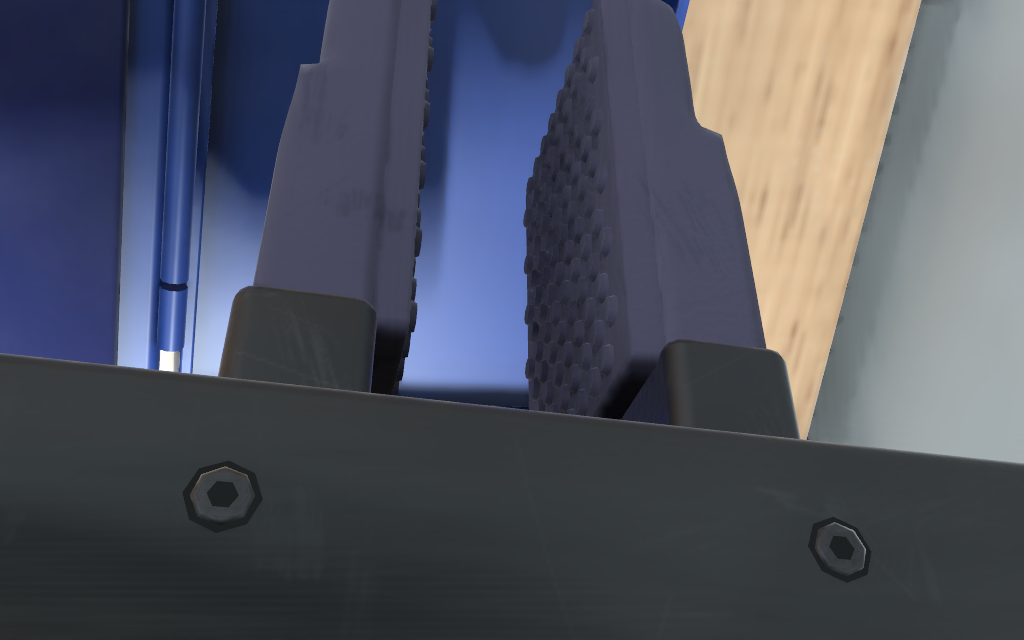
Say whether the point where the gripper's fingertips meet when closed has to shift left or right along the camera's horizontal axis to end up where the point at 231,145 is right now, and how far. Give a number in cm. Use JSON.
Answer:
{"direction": "left", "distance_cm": 3.9}

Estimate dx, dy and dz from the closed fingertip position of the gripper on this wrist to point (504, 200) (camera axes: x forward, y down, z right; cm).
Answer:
(3.6, 1.0, 0.2)

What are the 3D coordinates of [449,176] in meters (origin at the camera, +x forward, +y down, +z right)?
(0.159, -0.023, -0.010)

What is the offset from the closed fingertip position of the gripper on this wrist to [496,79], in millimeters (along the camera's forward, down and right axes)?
(27, -8, 1)

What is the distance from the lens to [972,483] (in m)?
0.076

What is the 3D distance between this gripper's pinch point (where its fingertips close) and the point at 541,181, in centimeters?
1.4

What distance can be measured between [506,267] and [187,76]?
0.061 m

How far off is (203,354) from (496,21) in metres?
0.072

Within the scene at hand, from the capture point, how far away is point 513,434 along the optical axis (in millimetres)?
69

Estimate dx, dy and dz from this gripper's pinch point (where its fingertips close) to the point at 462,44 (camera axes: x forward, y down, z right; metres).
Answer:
(0.023, -0.012, -0.004)

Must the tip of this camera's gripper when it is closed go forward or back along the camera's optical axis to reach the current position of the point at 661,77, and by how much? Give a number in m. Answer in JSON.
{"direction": "back", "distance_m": 0.022}

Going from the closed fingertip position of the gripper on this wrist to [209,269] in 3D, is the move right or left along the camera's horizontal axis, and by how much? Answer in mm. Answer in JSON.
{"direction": "left", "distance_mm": 45}

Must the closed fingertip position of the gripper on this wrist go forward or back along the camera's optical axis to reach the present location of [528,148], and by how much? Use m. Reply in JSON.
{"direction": "forward", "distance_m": 0.033}

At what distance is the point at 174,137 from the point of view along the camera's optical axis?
13.6cm

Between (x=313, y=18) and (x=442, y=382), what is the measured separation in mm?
66

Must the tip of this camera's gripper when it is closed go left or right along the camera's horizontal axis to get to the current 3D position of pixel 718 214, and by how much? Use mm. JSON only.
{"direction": "right", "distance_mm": 24}

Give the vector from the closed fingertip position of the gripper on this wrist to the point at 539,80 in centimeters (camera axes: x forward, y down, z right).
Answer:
(2.9, -0.8, 0.8)

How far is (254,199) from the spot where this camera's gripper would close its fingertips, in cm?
4.5

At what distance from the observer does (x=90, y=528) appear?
0.059m

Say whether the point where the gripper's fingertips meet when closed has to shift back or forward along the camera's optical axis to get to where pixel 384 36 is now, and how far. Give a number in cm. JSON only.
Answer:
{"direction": "back", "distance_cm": 2.8}
